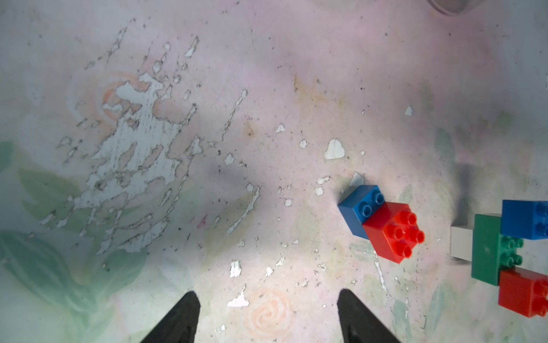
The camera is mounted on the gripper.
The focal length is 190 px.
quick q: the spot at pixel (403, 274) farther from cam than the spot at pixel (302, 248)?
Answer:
Yes
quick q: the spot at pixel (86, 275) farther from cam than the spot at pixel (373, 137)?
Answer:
No
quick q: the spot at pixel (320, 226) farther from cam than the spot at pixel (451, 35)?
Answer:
No
